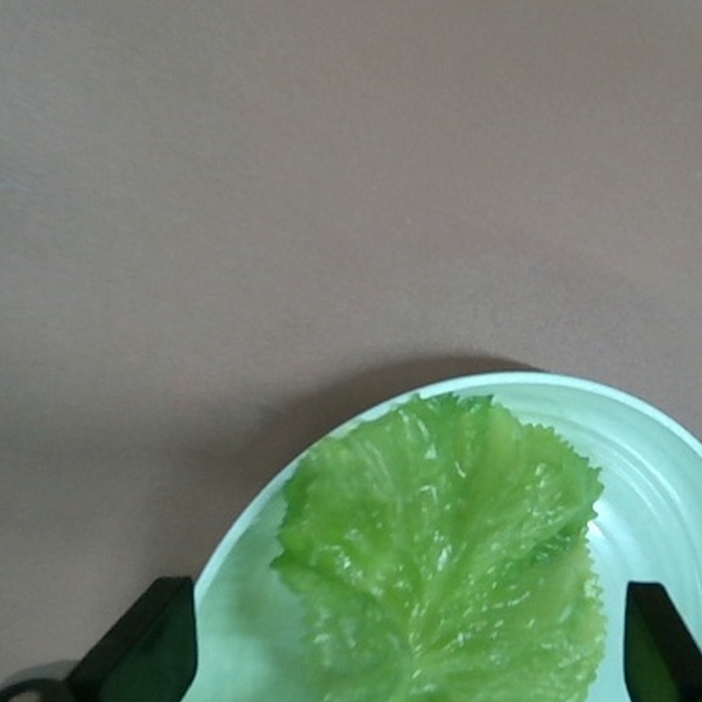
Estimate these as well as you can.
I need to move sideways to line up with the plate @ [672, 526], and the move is 8.4 cm right.
